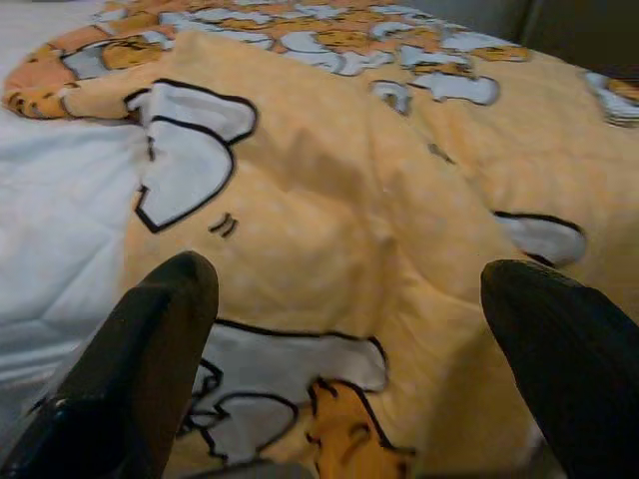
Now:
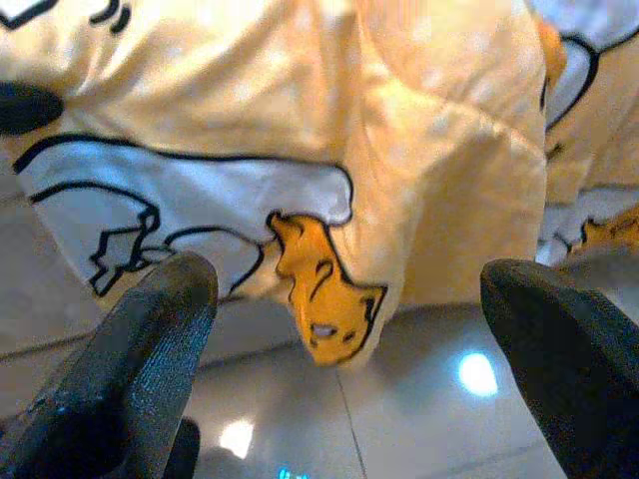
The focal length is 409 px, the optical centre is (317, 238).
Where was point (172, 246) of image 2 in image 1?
[221, 407]
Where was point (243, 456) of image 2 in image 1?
out of view
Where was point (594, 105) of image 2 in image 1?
hidden
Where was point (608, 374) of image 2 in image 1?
on the gripper
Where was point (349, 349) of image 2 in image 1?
out of view
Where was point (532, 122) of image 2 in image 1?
hidden
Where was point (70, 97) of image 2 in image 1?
hidden
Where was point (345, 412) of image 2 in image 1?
out of view
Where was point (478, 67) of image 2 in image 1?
hidden
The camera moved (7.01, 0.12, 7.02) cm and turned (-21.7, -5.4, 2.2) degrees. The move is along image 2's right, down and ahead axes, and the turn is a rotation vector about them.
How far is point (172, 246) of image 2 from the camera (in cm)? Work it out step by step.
In image 1: (221, 407)
Lens distortion: small
Corrected for the turn = (221, 407) rotated by (21.7, 5.4, -2.2) degrees = (270, 244)
Disparity in x = 270 − 172 = 98 px
Pixels from centre = 270 − 317 = -47 px
Depth = (focal length × move right − pixels from centre × move ahead) ÷ disparity = (409 × 7.01 − (-47) × 7.02) ÷ 98 = (2867.09 − (-329.94)) ÷ 98 = 3197.03 ÷ 98 = 32.6 cm
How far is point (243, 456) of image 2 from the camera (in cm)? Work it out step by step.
In image 1: out of view, so can't triangulate
Depth ≈ 65.5 cm
